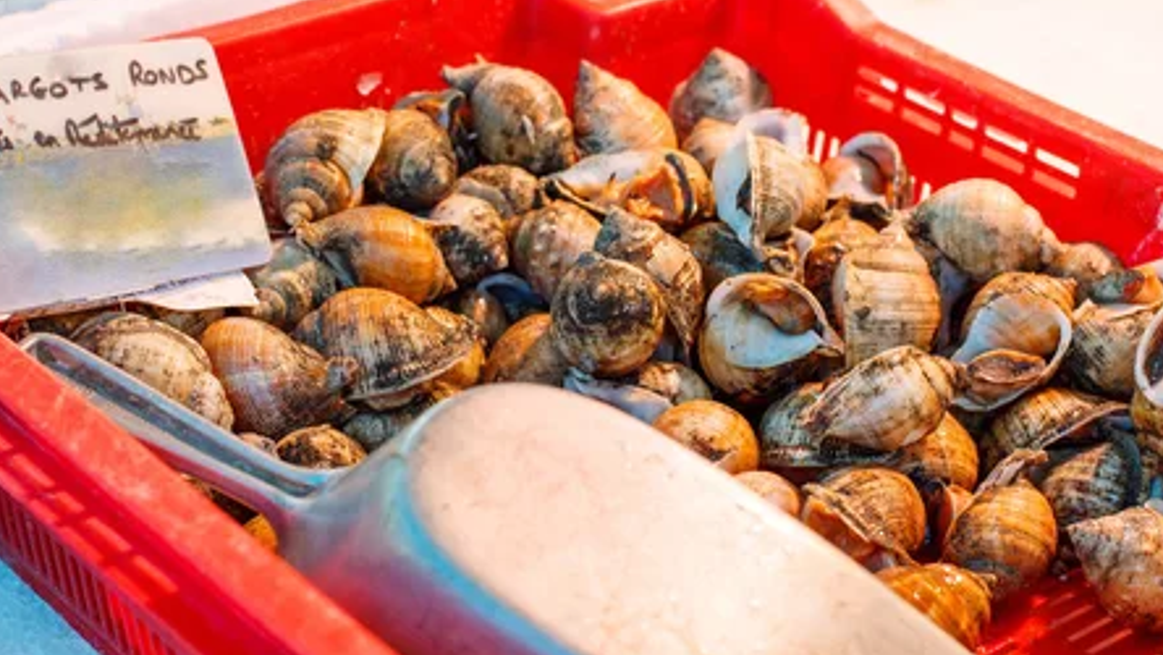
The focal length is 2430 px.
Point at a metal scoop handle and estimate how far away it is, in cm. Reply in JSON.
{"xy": [184, 436], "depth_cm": 54.8}
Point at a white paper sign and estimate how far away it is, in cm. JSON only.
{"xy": [82, 174], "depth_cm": 62.8}
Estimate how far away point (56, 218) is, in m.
0.617
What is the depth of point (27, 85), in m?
0.623
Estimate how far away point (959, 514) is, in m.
0.585
